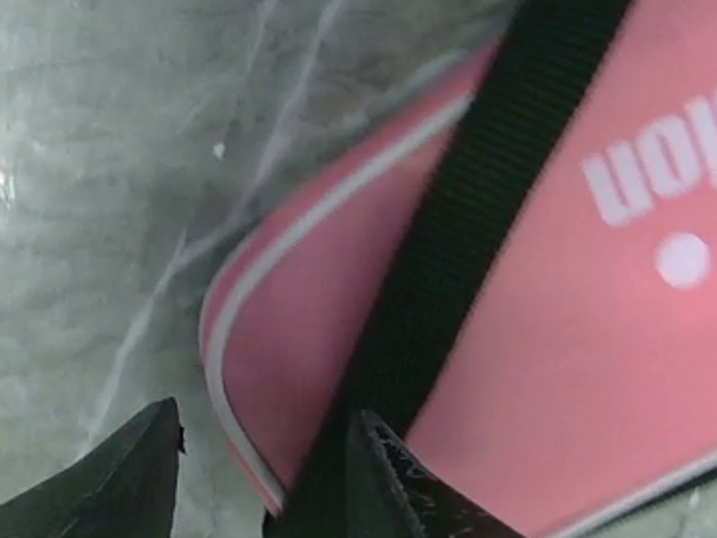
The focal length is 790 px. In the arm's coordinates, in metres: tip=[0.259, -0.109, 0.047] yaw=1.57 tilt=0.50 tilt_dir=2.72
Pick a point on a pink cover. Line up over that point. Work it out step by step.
Pink cover: pixel (713, 269)
Where the gripper would land: (247, 380)
Gap right in the image ≈ 0.096 m
Gap up in the image ≈ 0.023 m
Image right, in the arm's axes = (cos(yaw), sin(yaw)) = (cos(1.57), sin(1.57)) = (0.001, 1.000)
Image up, in the arm's axes = (-sin(yaw), cos(yaw)) = (-1.000, 0.001)
Move = gap right * image right + gap up * image up = 0.096 * (0.001, 1.000) + 0.023 * (-1.000, 0.001) = (-0.023, 0.096) m
New position = tip + move = (0.259, -0.109) + (-0.023, 0.096) = (0.236, -0.013) m
Length of the move = sqrt((-0.023)^2 + 0.096^2) = 0.099 m
Lined up before moving (within 0.02 m)? 0.099 >= 0.02, so no
